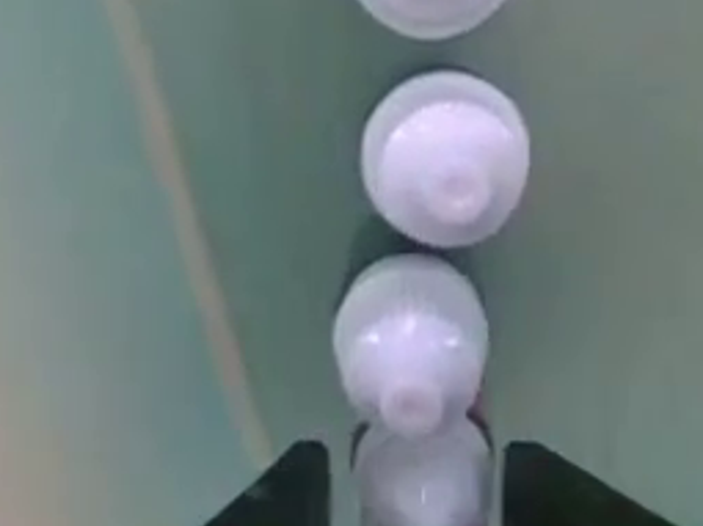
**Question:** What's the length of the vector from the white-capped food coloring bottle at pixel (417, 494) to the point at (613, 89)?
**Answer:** Straight line: 2.4 inches.

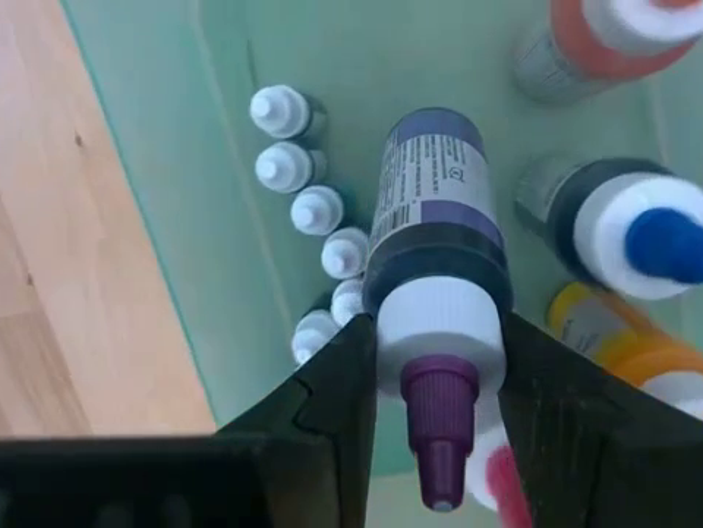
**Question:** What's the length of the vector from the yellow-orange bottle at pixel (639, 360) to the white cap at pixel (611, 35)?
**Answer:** Straight line: 3.2 inches.

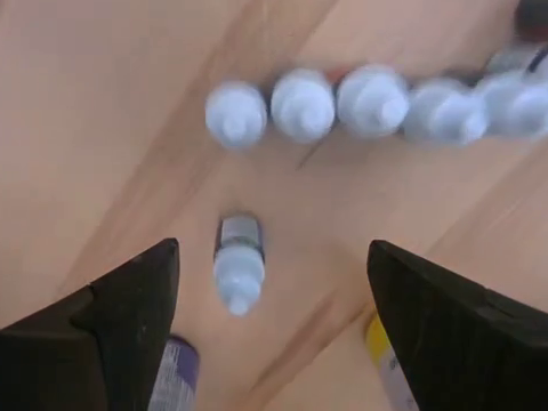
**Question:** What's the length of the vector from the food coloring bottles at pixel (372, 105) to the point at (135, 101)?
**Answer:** Straight line: 3.3 inches.

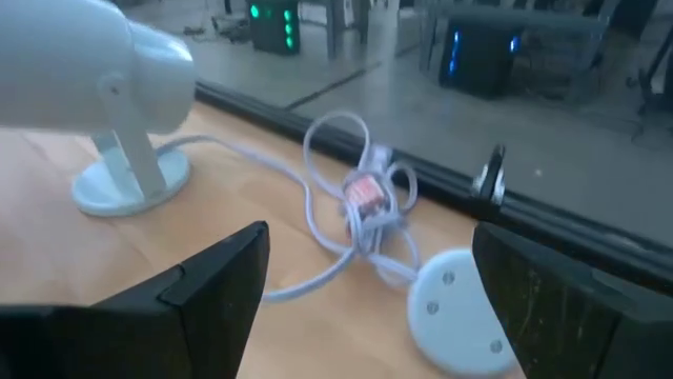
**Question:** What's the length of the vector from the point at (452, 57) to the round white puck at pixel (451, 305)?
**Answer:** Straight line: 108.1 inches.

